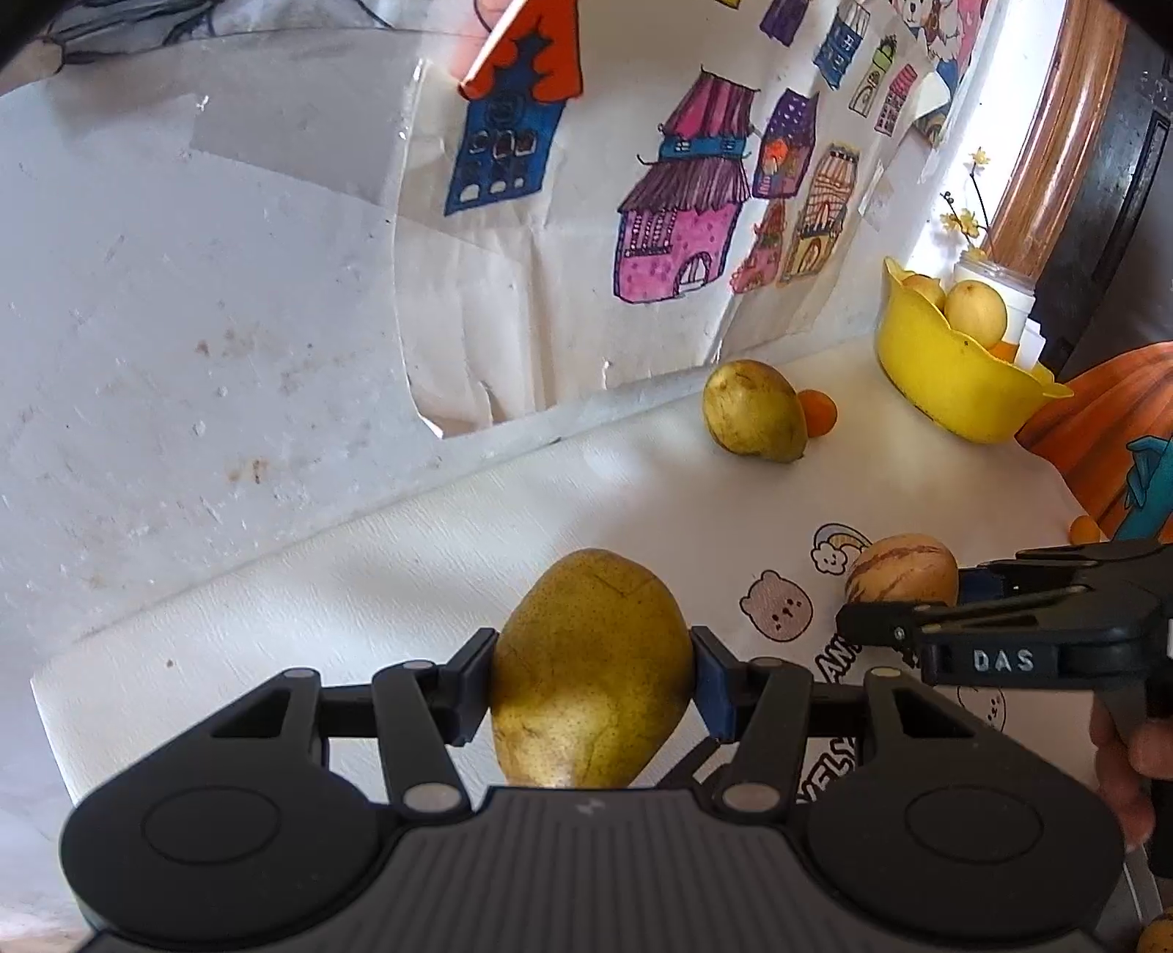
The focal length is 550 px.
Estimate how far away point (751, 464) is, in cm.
29.5
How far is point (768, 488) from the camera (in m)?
0.285
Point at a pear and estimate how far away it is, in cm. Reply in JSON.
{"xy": [592, 660], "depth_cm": 11.4}
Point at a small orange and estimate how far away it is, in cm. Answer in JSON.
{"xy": [820, 411], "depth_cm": 32.6}
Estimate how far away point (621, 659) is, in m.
0.114
